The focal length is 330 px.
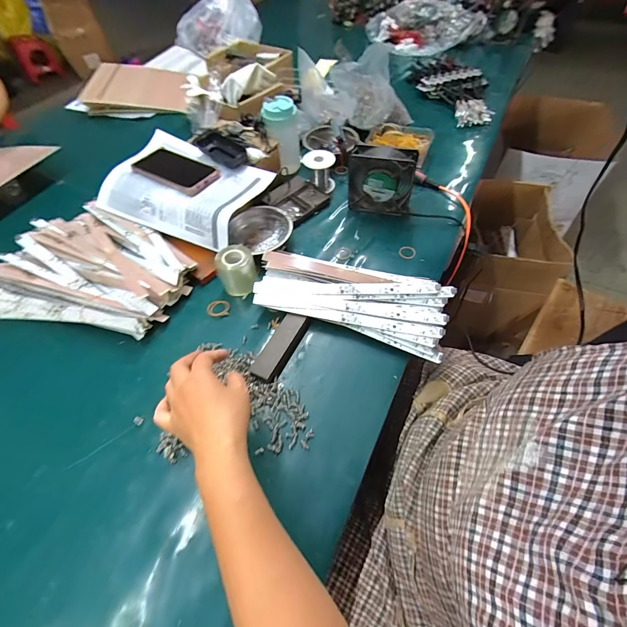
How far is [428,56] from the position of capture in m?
1.13

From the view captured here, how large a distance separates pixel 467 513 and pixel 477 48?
1541 mm

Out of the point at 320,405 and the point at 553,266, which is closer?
the point at 320,405

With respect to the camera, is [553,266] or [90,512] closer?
[90,512]

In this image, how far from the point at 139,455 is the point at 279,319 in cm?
26.5

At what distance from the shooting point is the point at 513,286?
1005 mm

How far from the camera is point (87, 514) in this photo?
38.5 cm

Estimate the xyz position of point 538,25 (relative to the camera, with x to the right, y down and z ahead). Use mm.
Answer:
(827, -1057, 1213)

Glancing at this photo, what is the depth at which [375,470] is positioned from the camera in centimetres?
49.1

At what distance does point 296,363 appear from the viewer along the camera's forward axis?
1.600ft

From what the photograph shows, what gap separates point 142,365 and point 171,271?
0.505ft

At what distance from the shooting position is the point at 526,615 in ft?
0.59

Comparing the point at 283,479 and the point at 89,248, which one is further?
the point at 89,248

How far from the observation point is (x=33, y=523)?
1.251 feet

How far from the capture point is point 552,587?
0.583 ft

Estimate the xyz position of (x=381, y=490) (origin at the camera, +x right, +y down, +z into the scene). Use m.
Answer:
(0.098, 0.257, 0.476)

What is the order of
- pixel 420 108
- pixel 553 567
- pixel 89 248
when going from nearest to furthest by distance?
pixel 553 567 < pixel 89 248 < pixel 420 108

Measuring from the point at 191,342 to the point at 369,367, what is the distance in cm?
27.7

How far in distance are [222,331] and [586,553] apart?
468mm

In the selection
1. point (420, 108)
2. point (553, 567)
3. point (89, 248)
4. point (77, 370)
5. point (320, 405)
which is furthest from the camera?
point (420, 108)

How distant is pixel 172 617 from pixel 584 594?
0.36m

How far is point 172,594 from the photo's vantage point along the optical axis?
33.9cm

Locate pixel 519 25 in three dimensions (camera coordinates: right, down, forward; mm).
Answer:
(740, -1035, 1190)
